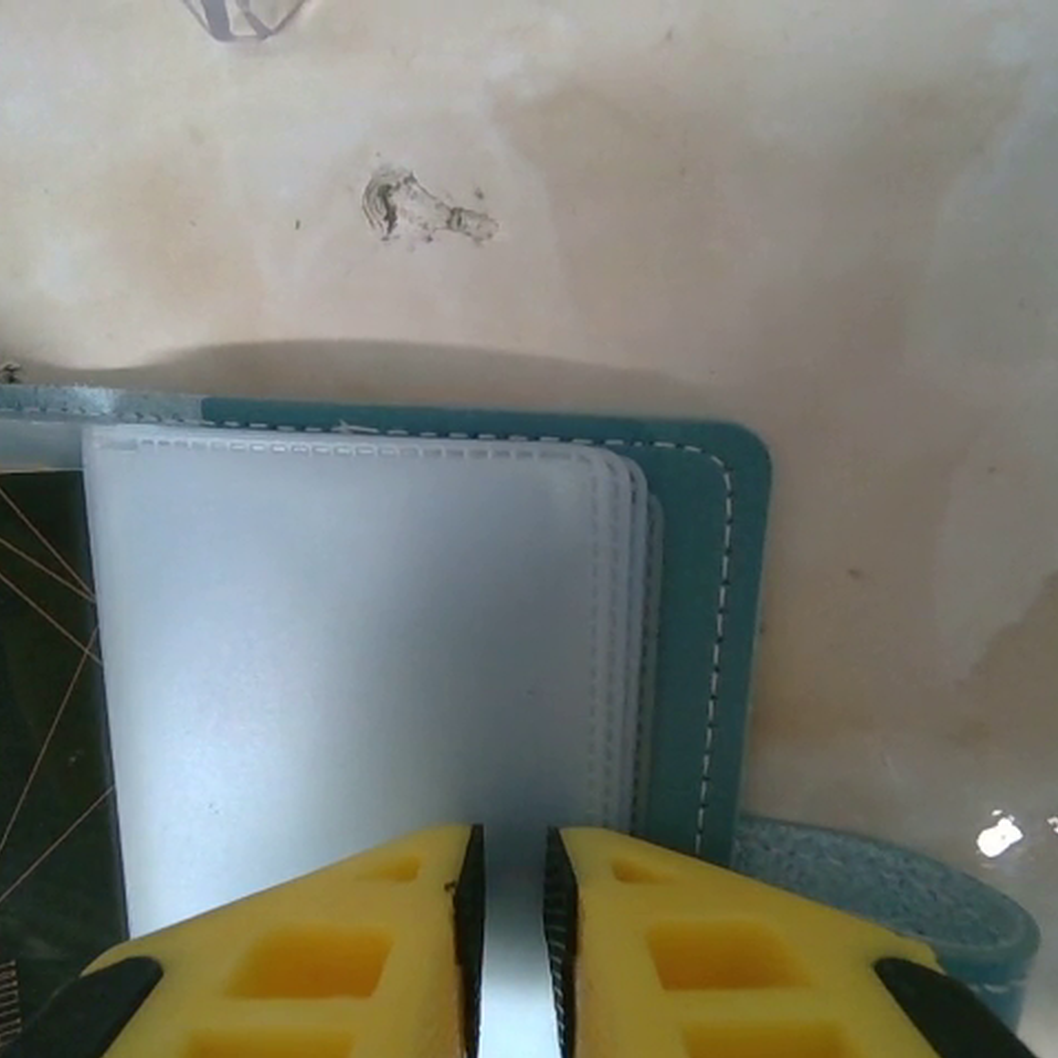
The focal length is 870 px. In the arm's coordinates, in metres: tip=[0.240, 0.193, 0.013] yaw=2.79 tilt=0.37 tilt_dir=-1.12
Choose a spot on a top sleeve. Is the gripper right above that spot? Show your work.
Top sleeve: at (361, 663)
Spot straight below the gripper: (523, 862)
Error right in the image ≈ -0.017 m
Error up in the image ≈ 0.021 m
Image right, in the arm's axes = (cos(yaw), sin(yaw)) = (cos(2.79), sin(2.79)) = (-0.939, 0.344)
Image up, in the arm's axes = (-sin(yaw), cos(yaw)) = (-0.344, -0.939)
Move = error right * image right + error up * image up = -0.017 * (-0.939, 0.344) + 0.021 * (-0.344, -0.939) = (0.009, -0.026) m
New position = tip + move = (0.240, 0.193) + (0.009, -0.026) = (0.249, 0.167) m
Length of the move = sqrt(0.009^2 + (-0.026)^2) = 0.028 m
Lined up (within 0.02 m)? 0.028 >= 0.02, so no
